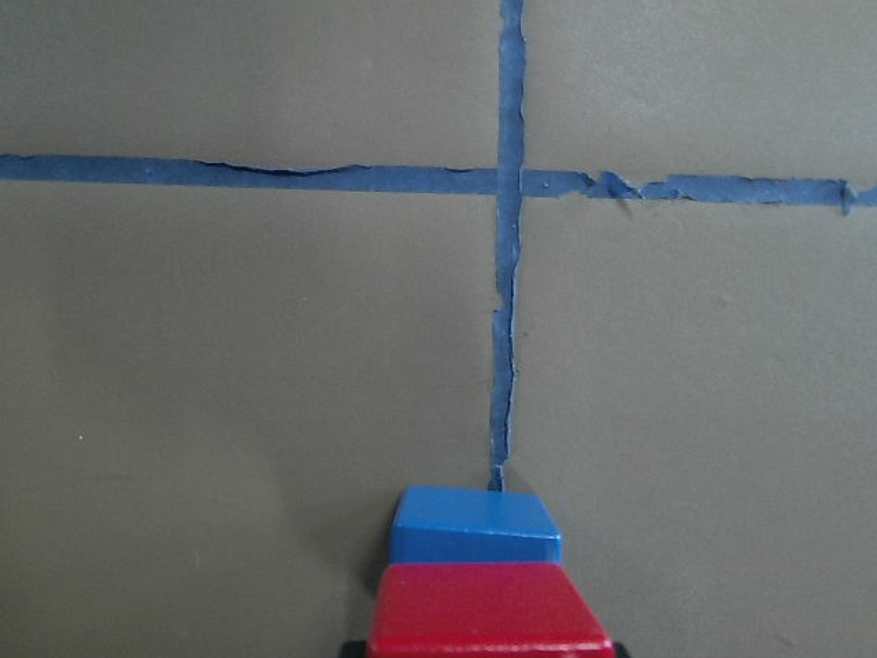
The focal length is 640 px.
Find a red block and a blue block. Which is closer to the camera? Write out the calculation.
Red block: at (461, 610), depth: about 14.7 cm
Blue block: at (443, 524), depth: about 18.8 cm
Comparison: 14.7 < 18.8
Closer to the camera: red block
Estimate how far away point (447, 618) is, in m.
0.142
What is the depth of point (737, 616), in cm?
23.2
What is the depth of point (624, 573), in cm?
23.3
